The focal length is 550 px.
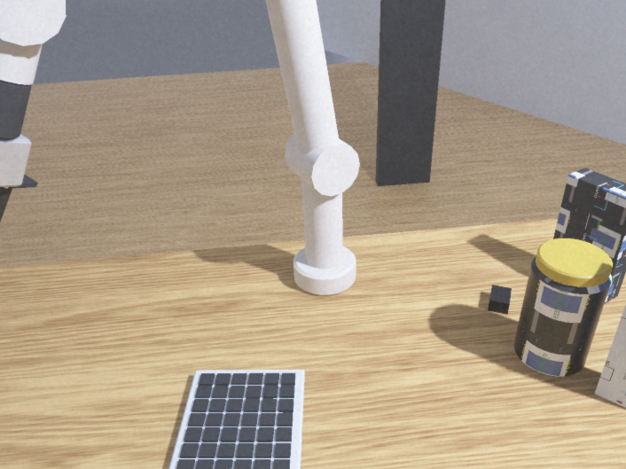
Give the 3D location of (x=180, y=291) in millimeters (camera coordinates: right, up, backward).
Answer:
(-195, -83, -799)

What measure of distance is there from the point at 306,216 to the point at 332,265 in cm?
8.4

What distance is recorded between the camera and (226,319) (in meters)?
0.74

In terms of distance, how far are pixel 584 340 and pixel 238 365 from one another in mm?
399

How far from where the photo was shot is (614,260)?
27.63 inches

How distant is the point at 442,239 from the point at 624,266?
26.2cm

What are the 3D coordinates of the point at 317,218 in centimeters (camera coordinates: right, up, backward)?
(0.6, 2.1, -73.0)

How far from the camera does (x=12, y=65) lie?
1.560 ft

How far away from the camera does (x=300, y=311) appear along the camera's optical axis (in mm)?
751

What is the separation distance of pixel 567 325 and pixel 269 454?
1.124ft

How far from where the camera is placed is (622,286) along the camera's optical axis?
2.533ft

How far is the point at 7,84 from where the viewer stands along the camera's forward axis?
480mm

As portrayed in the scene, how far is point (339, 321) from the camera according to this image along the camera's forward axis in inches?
28.80

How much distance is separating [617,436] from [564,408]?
0.06m

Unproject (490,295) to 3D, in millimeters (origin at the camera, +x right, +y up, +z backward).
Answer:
(239, -82, -737)

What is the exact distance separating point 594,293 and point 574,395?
129 millimetres

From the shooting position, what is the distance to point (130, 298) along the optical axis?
0.79 m

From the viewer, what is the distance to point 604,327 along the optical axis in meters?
0.70
